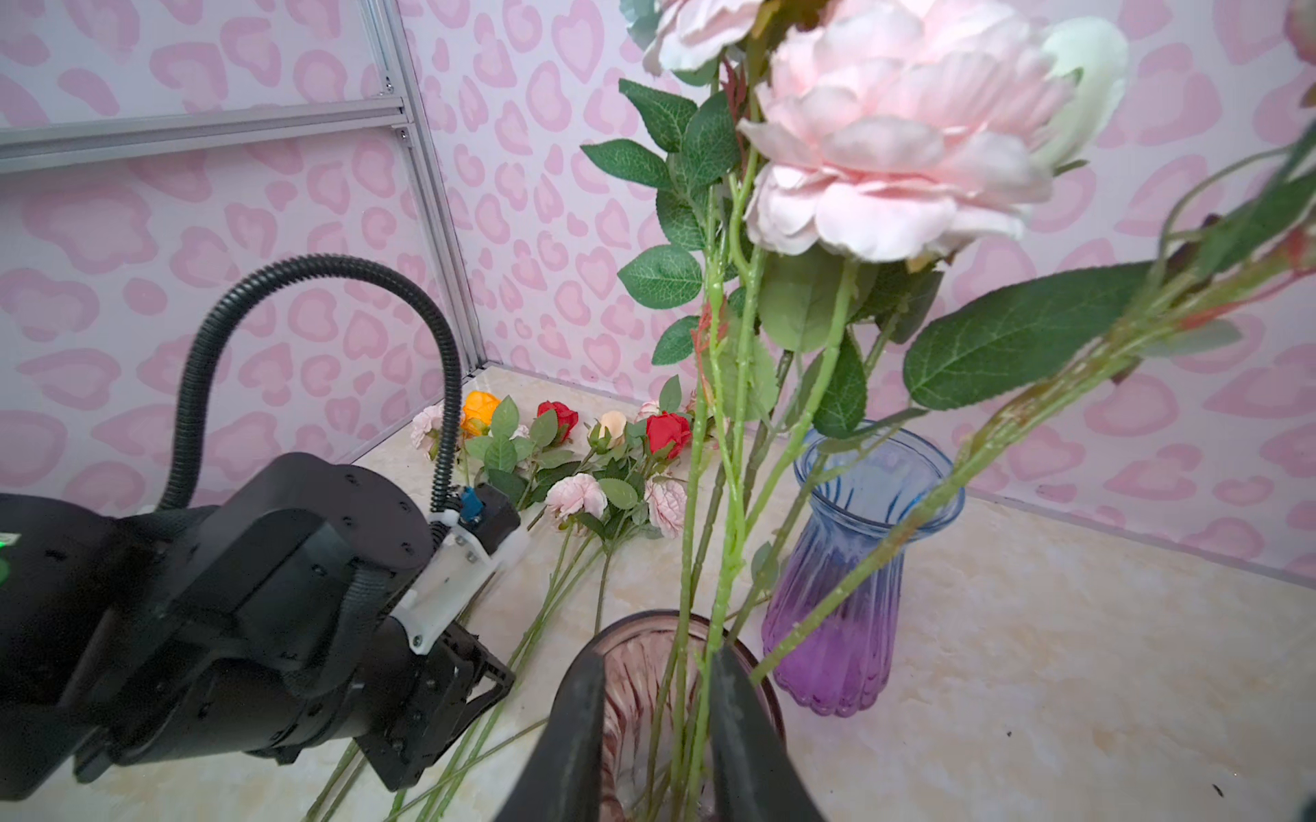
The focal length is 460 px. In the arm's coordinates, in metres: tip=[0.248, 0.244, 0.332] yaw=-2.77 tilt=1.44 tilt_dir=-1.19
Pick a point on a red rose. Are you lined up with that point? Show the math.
Red rose: at (669, 429)
Where the gripper would land if lowered vertically: below the picture
Gap right in the picture ~ 0.012 m
Gap up in the picture ~ 0.385 m
Picture right, in the arm's axes = (cos(yaw), sin(yaw)) = (cos(-2.77), sin(-2.77)) = (-0.932, -0.363)
Picture up, in the arm's axes = (-sin(yaw), cos(yaw)) = (0.363, -0.932)
Move = gap right * picture right + gap up * picture up = 0.012 * (-0.932, -0.363) + 0.385 * (0.363, -0.932) = (0.129, -0.363) m
Target = tip + move = (0.248, 0.244) + (0.129, -0.363) = (0.377, -0.119) m
Length of the move = sqrt(0.129**2 + (-0.363)**2) = 0.385 m
Lined up (within 0.02 m)? 0.385 >= 0.02, so no
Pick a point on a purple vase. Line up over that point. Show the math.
Purple vase: at (833, 672)
Where the gripper would land if lowered vertically: below the picture
Gap right in the picture ~ 0.125 m
Gap up in the picture ~ 0.134 m
Picture right, in the arm's axes = (cos(yaw), sin(yaw)) = (cos(-2.77), sin(-2.77)) = (-0.932, -0.363)
Picture up, in the arm's axes = (-sin(yaw), cos(yaw)) = (0.363, -0.932)
Move = gap right * picture right + gap up * picture up = 0.125 * (-0.932, -0.363) + 0.134 * (0.363, -0.932) = (-0.068, -0.170) m
Target = tip + move = (0.248, 0.244) + (-0.068, -0.170) = (0.180, 0.074) m
Length of the move = sqrt((-0.068)**2 + (-0.170)**2) = 0.183 m
Already lined up (within 0.02 m)? 0.183 >= 0.02, so no
